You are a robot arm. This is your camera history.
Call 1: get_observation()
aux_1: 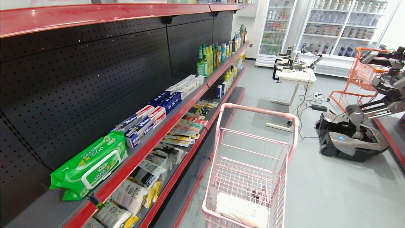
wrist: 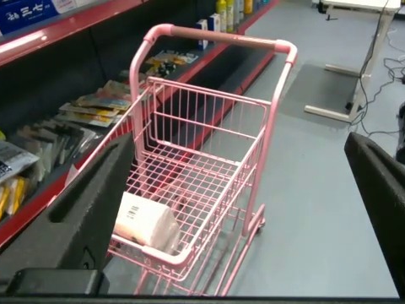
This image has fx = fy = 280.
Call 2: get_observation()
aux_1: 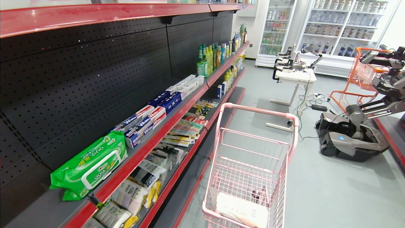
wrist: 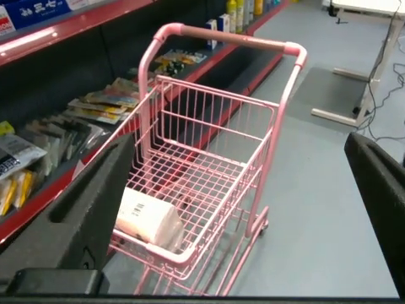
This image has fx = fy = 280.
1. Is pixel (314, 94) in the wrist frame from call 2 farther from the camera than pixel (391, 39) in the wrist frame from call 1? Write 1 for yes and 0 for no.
0
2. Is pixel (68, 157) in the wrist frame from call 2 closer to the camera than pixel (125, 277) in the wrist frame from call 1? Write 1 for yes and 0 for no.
1
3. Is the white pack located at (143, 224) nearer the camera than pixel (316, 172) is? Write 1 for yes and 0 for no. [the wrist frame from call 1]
1
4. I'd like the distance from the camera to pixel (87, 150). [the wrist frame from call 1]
38.5 in.
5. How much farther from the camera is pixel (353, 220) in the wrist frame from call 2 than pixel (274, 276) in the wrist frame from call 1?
7.0 in.
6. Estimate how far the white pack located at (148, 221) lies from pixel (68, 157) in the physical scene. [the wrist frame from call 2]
22.9 in.
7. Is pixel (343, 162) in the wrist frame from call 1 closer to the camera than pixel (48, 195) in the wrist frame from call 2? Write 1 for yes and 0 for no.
0
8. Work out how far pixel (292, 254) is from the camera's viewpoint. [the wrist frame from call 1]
45.7 in.
